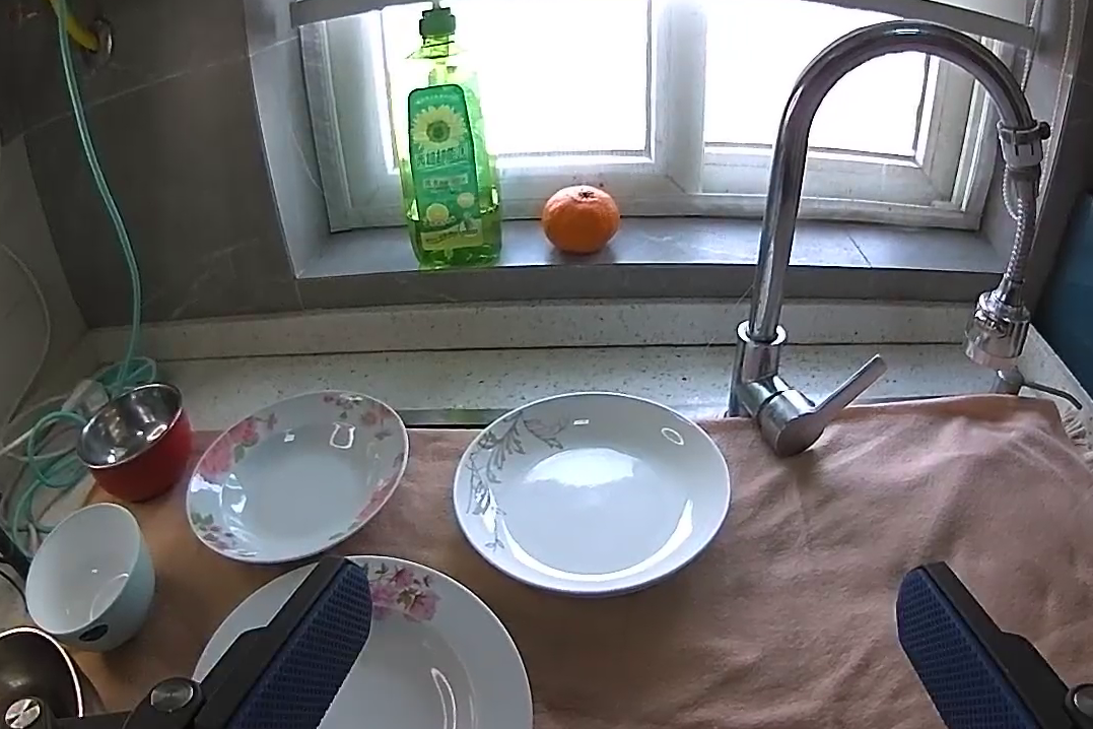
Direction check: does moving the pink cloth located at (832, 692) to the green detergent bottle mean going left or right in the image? Left
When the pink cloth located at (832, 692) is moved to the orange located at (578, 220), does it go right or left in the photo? Left
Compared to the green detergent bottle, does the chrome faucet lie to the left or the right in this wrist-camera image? Right
